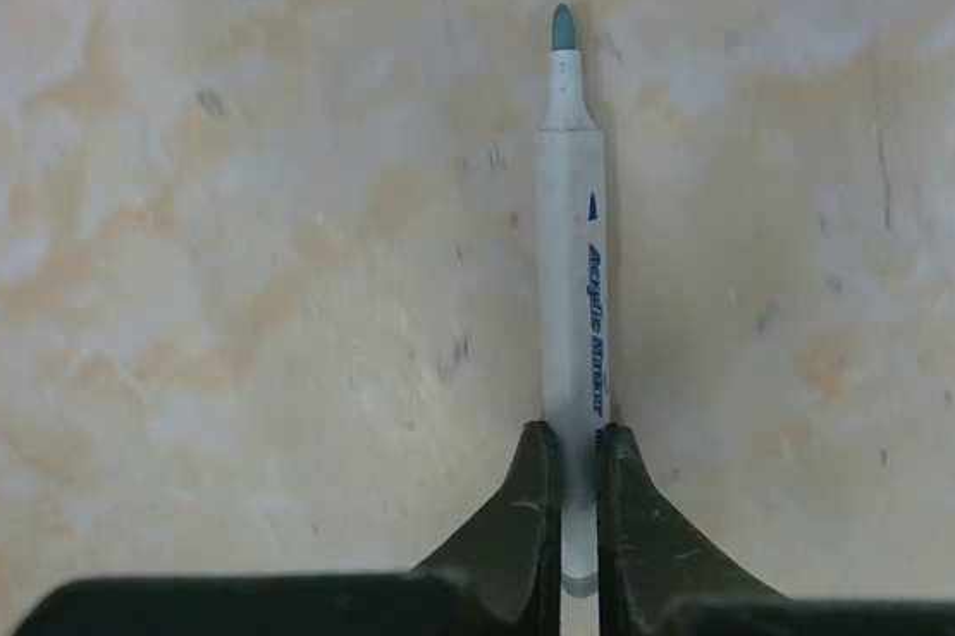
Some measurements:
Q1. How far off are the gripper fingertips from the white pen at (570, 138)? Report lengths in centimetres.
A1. 5.9 cm

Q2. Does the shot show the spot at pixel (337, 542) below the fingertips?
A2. yes

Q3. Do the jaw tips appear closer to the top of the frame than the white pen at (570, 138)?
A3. no

